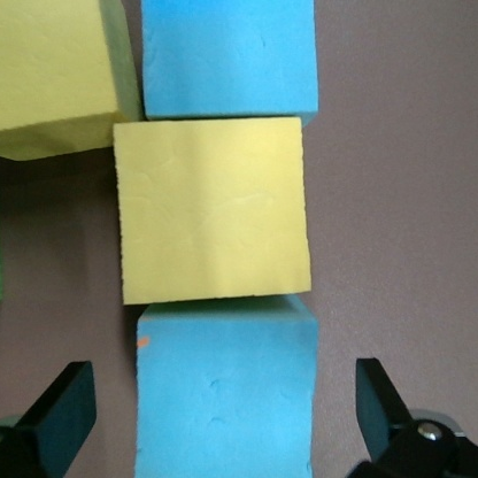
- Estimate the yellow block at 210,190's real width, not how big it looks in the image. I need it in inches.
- 2.4 inches.
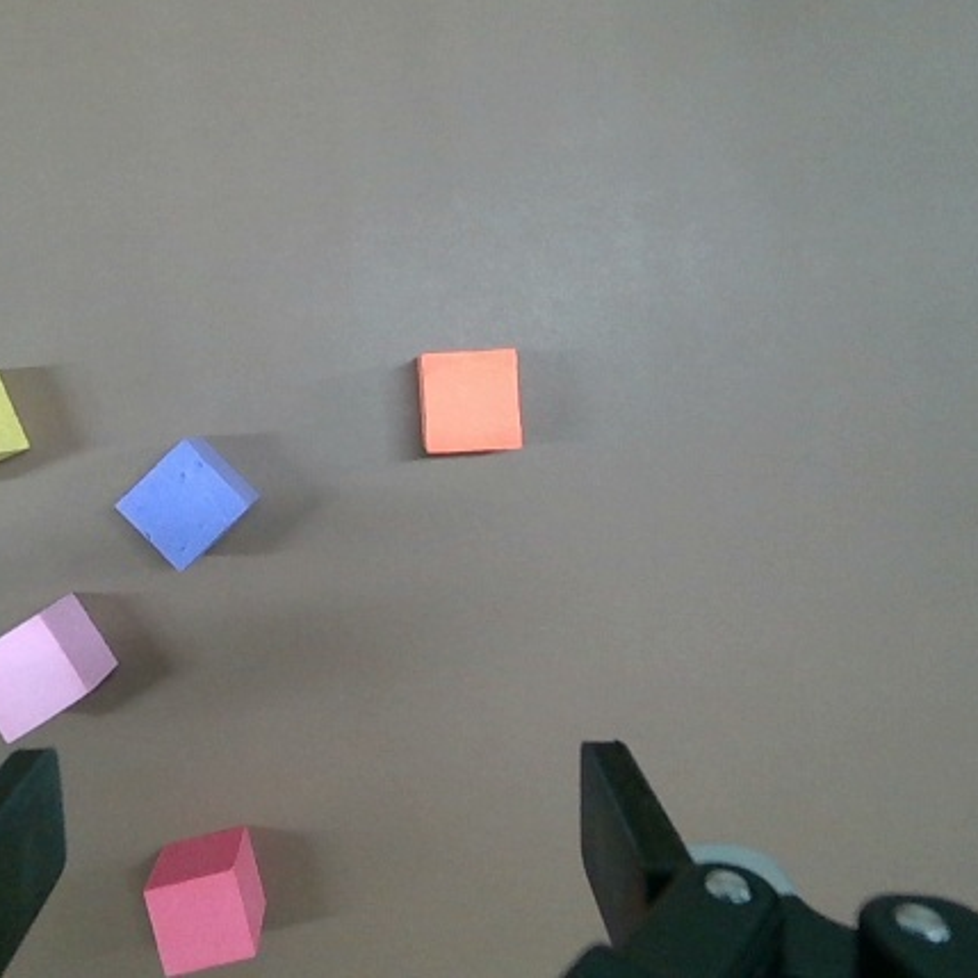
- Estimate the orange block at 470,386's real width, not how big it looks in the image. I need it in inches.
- 2.4 inches.
